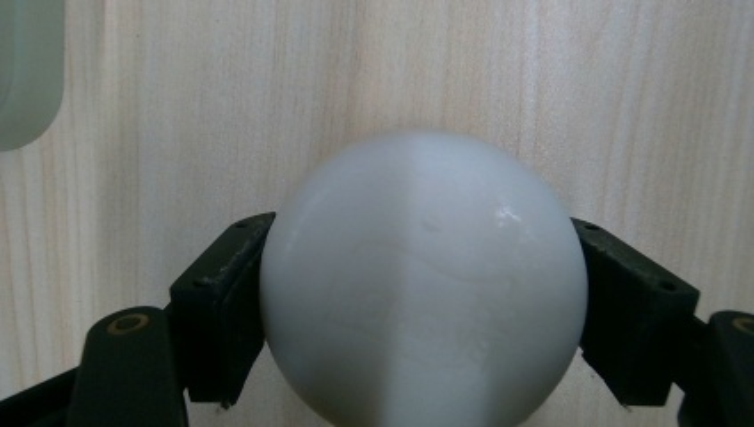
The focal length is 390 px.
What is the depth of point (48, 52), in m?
0.099
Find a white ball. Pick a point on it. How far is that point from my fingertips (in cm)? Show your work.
Where the fingertips would meet: at (410, 239), depth: about 11.4 cm
White ball: at (425, 271), depth: about 6.6 cm
Ahead = object depth - fingertip depth = 6.6 - 11.4 = -4.8 cm
Right of the fingertips: about -0.1 cm
Down from the fingertips: about 0.2 cm
Total distance = sqrt(ahead^2 + right^2 + down^2) = sqrt((-4.8)^2 + (-0.1)^2 + 0.2^2) = 4.8 cm
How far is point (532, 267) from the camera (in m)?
0.067
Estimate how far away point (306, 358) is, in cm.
7.1
